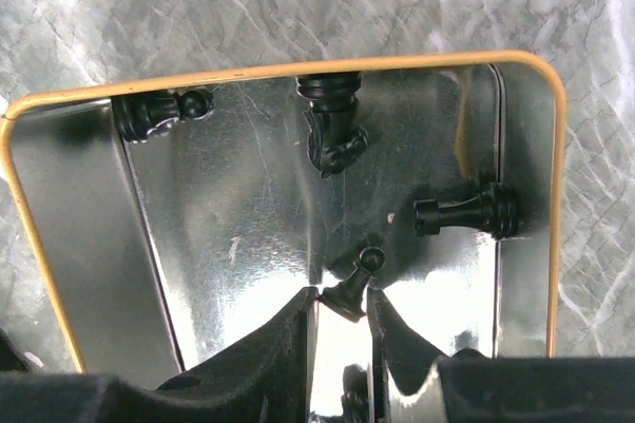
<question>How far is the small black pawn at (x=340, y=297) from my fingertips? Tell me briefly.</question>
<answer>It's 6 millimetres.</answer>
